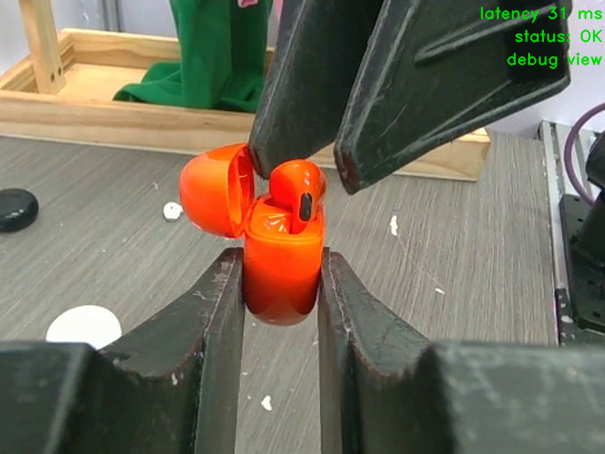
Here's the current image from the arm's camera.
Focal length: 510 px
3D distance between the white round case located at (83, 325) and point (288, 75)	11.0 inches
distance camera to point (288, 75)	5.8 inches
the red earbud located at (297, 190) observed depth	4.9 inches
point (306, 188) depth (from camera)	4.9 inches
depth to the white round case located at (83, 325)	14.0 inches
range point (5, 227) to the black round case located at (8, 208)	0.7 inches
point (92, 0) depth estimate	32.3 inches
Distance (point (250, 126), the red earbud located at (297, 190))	17.3 inches
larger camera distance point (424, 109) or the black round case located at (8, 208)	the black round case located at (8, 208)
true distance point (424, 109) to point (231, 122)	17.3 inches
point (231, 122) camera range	21.5 inches
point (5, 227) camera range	17.1 inches
